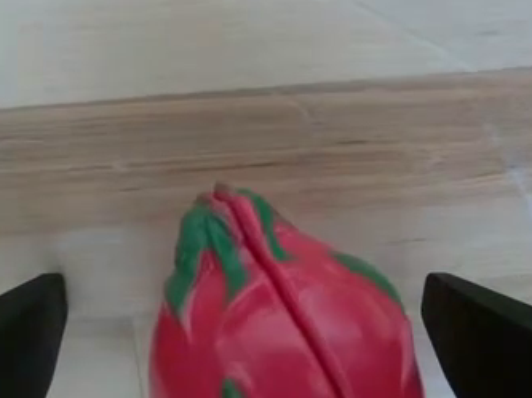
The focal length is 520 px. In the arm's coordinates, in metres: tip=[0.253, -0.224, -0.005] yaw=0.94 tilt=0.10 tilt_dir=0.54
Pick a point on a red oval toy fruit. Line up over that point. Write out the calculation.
Red oval toy fruit: pixel (286, 392)
Spot straight below the gripper: (248, 301)
Offset right in the image: about -0.001 m
Offset up in the image: about 0.009 m (as if seen from straight overhead; perspective puts the point's pixel below the landing spot)
Image right, in the arm's axes = (cos(yaw), sin(yaw)) = (cos(0.94), sin(0.94)) = (0.590, 0.808)
Image up, in the arm's axes = (-sin(yaw), cos(yaw)) = (-0.808, 0.590)
Move = offset right * image right + offset up * image up = -0.001 * (0.590, 0.808) + 0.009 * (-0.808, 0.590) = (-0.008, 0.005) m
New position = tip + move = (0.253, -0.224) + (-0.008, 0.005) = (0.245, -0.219) m
Distance to move = sqrt((-0.008)^2 + 0.005^2) = 0.009 m
Lined up before moving (within 0.02 m)? 0.009 < 0.02, so yes
